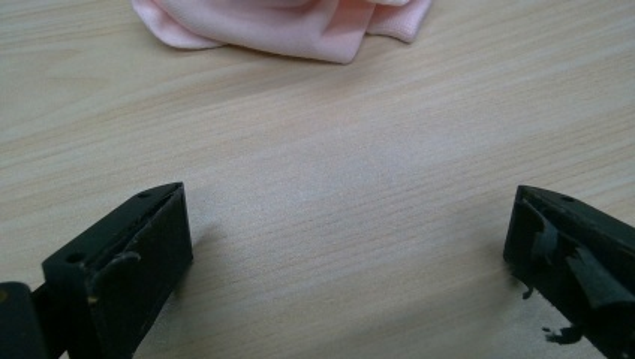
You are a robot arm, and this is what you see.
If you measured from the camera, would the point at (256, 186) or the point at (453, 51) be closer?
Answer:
the point at (256, 186)
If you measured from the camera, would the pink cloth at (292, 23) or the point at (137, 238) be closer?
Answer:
the point at (137, 238)
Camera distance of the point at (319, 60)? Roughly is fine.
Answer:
13 centimetres
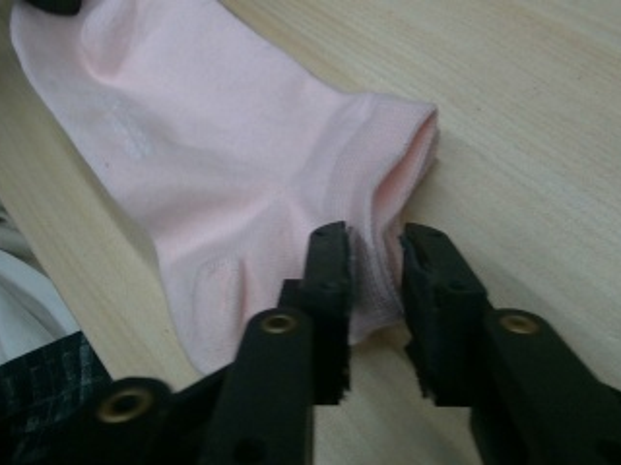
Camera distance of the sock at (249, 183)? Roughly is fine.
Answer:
13 centimetres
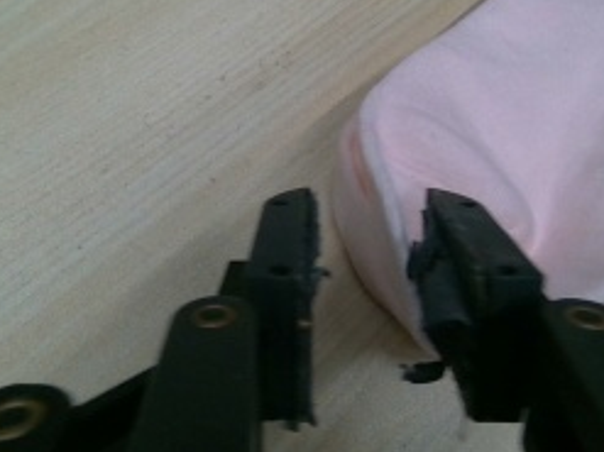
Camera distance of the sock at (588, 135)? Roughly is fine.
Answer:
13 centimetres
